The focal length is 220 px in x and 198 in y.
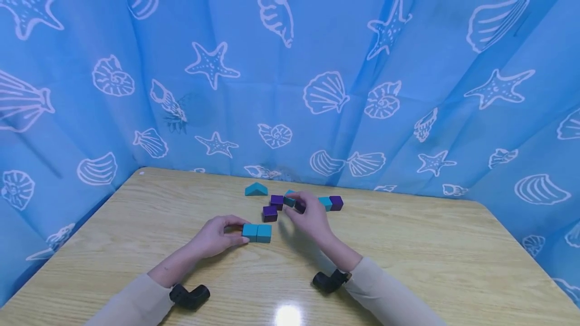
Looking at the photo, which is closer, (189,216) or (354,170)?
(189,216)

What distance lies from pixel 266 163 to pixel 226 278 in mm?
309

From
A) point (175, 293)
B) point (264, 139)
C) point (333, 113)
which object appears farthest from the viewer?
point (264, 139)

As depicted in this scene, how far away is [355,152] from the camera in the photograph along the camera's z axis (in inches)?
21.07

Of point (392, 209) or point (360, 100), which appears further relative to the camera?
point (392, 209)

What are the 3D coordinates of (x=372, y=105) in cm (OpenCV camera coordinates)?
(18.3, -13.4, 45.6)

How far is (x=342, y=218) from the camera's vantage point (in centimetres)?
53.8

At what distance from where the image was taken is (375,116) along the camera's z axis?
0.466m

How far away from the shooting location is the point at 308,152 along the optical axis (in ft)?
1.785

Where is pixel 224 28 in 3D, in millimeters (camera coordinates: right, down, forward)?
(-103, -250, 361)

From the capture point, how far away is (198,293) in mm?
349

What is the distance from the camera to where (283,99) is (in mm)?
455

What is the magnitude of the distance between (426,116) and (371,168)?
18.1 centimetres

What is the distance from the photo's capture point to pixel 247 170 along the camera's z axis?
23.95 inches

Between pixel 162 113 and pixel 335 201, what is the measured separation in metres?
0.474

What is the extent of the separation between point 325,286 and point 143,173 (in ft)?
1.855

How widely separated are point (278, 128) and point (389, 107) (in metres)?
0.245

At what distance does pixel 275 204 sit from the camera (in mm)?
518

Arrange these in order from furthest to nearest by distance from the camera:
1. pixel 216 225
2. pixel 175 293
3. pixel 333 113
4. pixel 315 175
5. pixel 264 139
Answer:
pixel 315 175
pixel 264 139
pixel 333 113
pixel 216 225
pixel 175 293

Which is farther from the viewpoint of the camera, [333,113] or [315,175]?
[315,175]

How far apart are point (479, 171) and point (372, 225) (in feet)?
1.064

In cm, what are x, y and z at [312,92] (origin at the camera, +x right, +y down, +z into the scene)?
(5.4, -15.9, 44.2)

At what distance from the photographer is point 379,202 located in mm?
584
